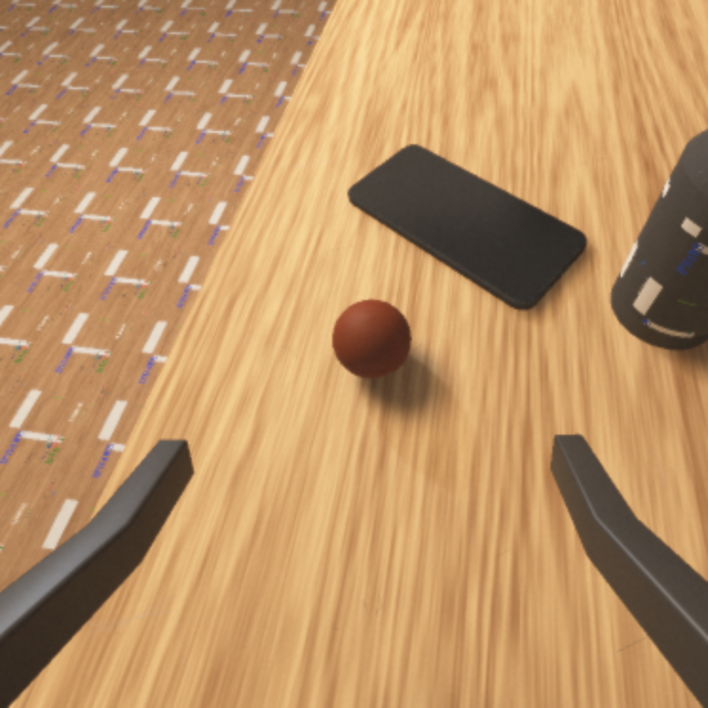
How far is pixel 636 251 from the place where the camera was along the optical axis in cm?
23.7

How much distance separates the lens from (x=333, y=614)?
8.82 inches

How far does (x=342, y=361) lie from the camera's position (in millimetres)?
255

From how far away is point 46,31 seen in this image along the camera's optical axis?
1.950 m

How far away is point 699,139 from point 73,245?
1.438 meters

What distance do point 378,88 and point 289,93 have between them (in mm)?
1320

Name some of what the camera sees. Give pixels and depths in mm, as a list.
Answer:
- phone [469,224]: 311 mm
- ball [371,338]: 241 mm

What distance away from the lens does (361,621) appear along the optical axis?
0.221 m

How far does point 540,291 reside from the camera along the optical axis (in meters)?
0.278

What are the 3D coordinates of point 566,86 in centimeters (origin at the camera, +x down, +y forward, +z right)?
(-23.7, 38.5, 18.8)

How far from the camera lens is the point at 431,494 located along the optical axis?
24.1 cm

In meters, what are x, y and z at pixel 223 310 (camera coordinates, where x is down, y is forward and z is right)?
(-0.029, 0.314, -0.081)

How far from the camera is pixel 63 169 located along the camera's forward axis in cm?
148.2
